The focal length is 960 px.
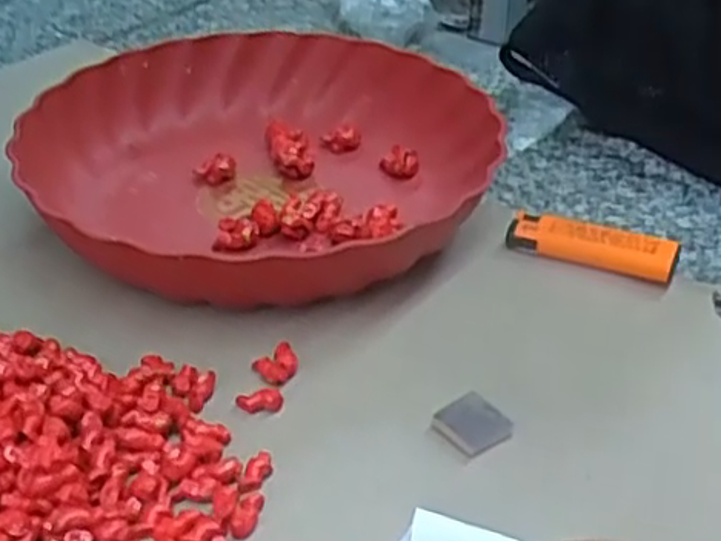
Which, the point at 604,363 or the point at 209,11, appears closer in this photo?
the point at 604,363

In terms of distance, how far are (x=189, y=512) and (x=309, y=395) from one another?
78 millimetres

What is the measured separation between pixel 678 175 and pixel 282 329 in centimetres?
26.6

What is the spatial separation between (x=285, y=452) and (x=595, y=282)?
7.18 inches

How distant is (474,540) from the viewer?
0.326 meters

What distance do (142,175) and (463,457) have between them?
272 mm

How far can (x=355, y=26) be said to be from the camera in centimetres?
70.7

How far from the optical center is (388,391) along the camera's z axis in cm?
40.1

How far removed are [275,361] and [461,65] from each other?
361mm

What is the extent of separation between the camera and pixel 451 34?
0.731m

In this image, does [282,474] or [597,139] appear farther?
[597,139]

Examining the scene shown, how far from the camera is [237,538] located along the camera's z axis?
33.4cm

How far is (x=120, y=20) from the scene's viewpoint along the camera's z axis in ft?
2.474

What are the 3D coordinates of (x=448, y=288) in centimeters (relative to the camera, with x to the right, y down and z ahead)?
(4.2, 0.8, 45.9)

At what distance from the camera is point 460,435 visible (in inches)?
14.72

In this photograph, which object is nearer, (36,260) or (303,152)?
(36,260)

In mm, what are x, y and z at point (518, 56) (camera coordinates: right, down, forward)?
(97, -131, 597)

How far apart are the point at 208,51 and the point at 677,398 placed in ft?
1.148

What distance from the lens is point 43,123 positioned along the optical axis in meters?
0.511

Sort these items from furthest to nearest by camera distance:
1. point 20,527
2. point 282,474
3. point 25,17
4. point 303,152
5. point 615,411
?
point 25,17
point 303,152
point 615,411
point 282,474
point 20,527

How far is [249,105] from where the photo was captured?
1.964ft

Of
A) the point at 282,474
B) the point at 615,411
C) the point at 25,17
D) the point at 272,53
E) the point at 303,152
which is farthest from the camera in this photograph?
the point at 25,17

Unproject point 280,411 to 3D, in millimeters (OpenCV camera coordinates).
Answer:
(-32, 57, 387)
